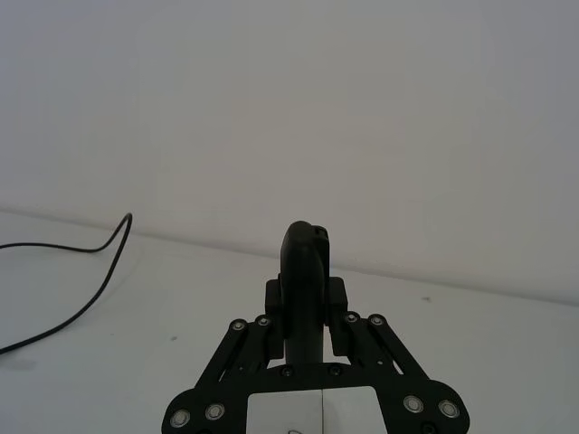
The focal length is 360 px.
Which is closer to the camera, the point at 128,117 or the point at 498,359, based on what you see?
the point at 498,359

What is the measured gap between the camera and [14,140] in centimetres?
47.8

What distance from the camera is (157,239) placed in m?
0.44

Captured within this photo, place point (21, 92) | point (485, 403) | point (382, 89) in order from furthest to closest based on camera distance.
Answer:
point (21, 92)
point (382, 89)
point (485, 403)

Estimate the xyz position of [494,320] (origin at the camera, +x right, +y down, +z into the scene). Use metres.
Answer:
(0.199, 0.102, 0.346)

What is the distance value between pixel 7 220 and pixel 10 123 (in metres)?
0.13

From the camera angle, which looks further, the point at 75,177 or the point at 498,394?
the point at 75,177

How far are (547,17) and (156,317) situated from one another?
0.43 m

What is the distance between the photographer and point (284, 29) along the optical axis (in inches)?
13.61

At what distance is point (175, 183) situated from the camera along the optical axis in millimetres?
450

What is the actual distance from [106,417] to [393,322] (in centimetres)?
25.0

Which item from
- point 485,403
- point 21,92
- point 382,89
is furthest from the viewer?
point 21,92

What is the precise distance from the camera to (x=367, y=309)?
35.3 cm

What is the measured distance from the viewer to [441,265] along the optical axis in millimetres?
412

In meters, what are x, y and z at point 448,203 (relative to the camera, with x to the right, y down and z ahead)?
(0.170, -0.014, 0.383)

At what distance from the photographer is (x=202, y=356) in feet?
0.97

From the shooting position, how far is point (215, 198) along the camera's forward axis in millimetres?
445

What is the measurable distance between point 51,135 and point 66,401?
1.153 ft

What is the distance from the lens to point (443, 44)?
0.32 meters

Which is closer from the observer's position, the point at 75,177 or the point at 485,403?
the point at 485,403

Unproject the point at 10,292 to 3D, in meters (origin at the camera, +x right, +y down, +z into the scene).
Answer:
(-0.278, 0.075, 0.349)

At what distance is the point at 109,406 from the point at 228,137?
0.28 meters

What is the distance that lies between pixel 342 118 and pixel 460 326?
23.7cm
